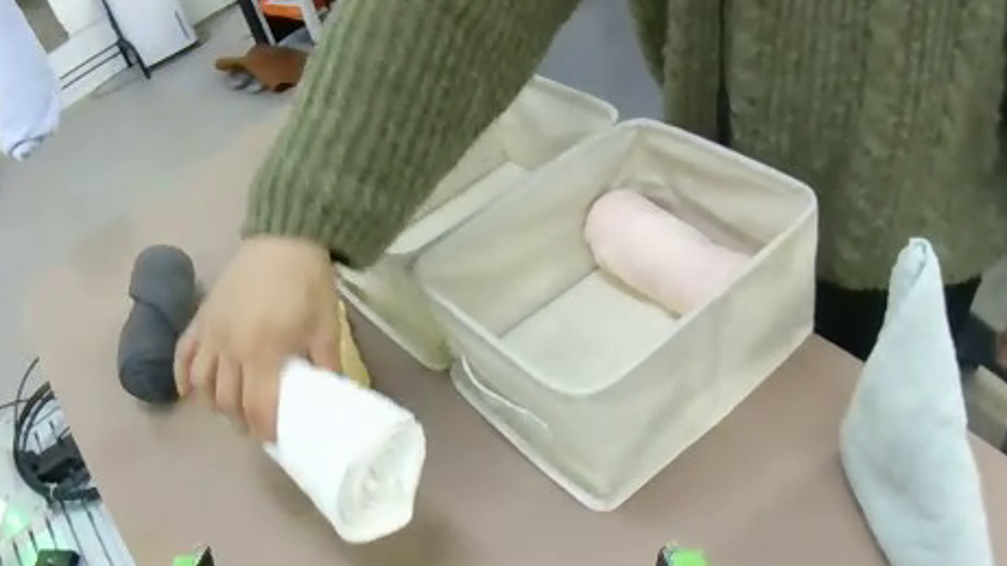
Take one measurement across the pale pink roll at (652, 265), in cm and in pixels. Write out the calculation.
Actual span ~ 7.7 cm
Opposite edges: (638, 291), (679, 219)
Span in pixels = sqrt((679 - 638)**2 + (291 - 219)**2) = 83 px
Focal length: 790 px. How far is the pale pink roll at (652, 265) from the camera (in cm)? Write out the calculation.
Depth = focal length * actual span / span in pixels = 790 * 7.7 / 83 = 73.3 cm
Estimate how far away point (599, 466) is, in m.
0.56
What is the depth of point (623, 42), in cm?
282.7
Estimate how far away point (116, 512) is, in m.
0.75
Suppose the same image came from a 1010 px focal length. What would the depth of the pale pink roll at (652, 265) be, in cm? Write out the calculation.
Depth = focal length * actual span / span in pixels = 1010 * 7.7 / 83 = 93.7 cm
